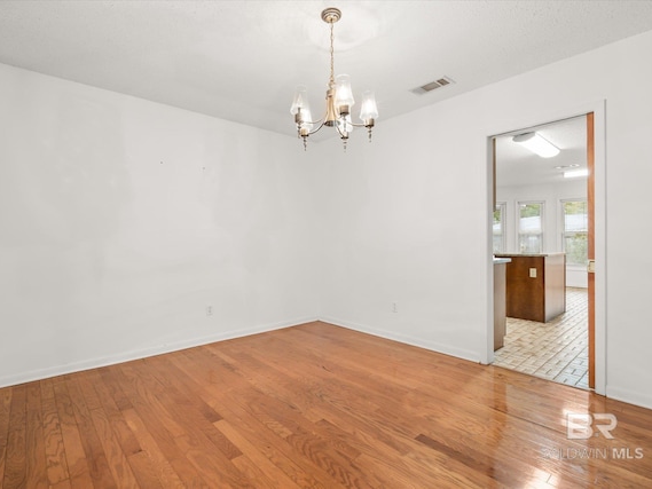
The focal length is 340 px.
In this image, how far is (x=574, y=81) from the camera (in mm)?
2833

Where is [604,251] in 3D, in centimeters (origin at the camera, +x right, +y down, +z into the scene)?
(213, 5, 270)

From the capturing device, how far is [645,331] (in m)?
2.54

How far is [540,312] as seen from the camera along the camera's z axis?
5010 mm

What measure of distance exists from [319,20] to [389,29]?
1.68 feet

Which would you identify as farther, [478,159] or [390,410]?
[478,159]

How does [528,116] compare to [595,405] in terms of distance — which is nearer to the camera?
[595,405]

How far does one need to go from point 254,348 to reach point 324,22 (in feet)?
10.4

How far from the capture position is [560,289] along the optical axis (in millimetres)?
5583

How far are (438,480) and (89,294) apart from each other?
3.25m

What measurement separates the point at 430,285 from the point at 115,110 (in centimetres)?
375

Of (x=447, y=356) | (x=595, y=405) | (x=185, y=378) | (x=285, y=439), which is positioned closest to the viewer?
(x=285, y=439)

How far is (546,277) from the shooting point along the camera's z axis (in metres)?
4.98

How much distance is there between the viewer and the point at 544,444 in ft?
6.69

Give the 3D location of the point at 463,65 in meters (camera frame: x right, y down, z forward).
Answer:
(1.17, -1.53, 2.98)

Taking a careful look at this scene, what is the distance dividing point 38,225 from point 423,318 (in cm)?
388

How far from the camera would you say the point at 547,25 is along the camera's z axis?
2.44 meters

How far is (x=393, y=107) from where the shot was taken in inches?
151

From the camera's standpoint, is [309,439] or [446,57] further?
[446,57]

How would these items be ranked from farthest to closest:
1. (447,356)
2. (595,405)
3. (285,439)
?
1. (447,356)
2. (595,405)
3. (285,439)

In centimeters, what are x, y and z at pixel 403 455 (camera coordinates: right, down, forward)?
(43, 118, 193)

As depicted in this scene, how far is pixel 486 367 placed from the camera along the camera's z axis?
3290 mm

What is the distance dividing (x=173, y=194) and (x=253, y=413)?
99.6 inches
